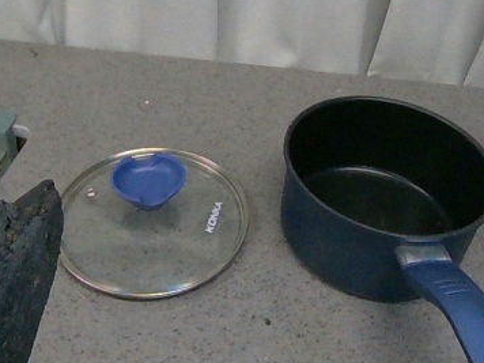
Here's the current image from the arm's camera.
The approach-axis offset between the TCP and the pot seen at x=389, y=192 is 32.9 cm.
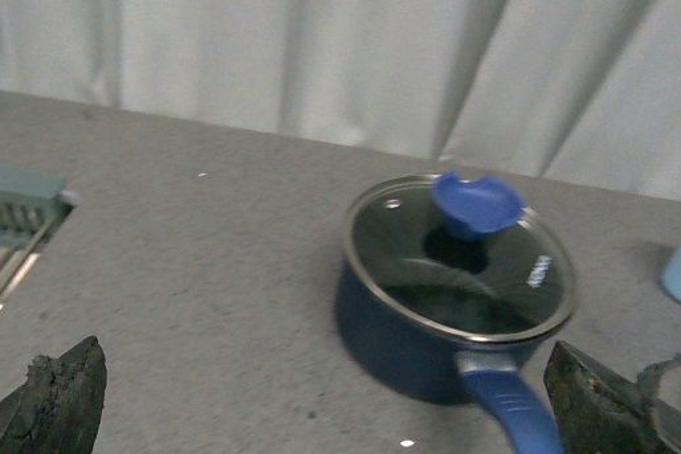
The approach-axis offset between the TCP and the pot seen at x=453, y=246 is 25.7 cm.
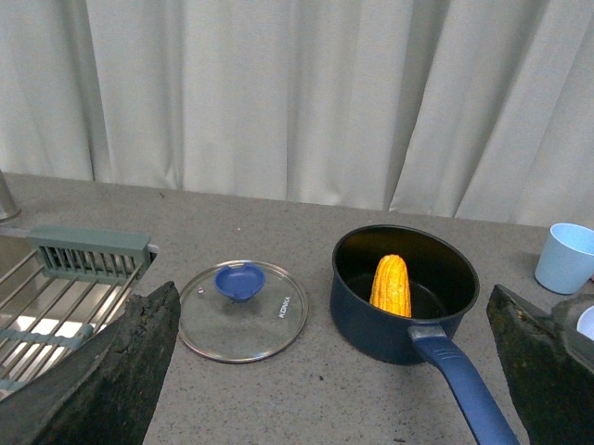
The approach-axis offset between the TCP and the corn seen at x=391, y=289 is 25.9 cm.
